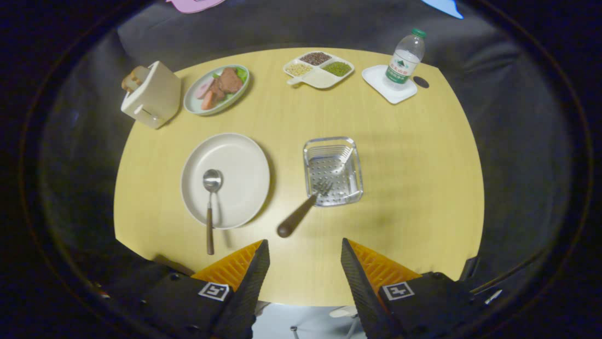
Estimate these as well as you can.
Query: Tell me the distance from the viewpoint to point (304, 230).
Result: 31.6 centimeters
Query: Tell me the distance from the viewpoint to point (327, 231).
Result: 31.0 centimeters
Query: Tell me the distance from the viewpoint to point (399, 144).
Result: 35.4 centimeters
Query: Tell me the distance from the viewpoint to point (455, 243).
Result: 26.2 centimeters
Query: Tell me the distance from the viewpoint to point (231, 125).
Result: 41.5 centimeters
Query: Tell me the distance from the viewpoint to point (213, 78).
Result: 44.9 centimeters
